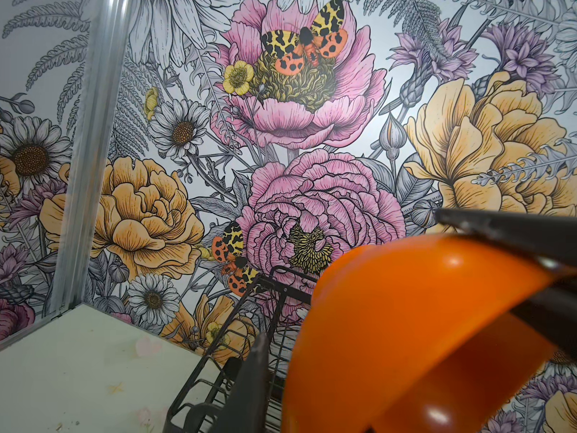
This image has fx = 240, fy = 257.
Q: What is the distance between the camera and the point at [319, 117]?
A: 45.5 centimeters
Q: Estimate the camera's range to the point at [75, 44].
A: 42.1 centimeters
Q: Out of the point at [128, 282] and the point at [12, 242], which is closer in?
A: the point at [12, 242]
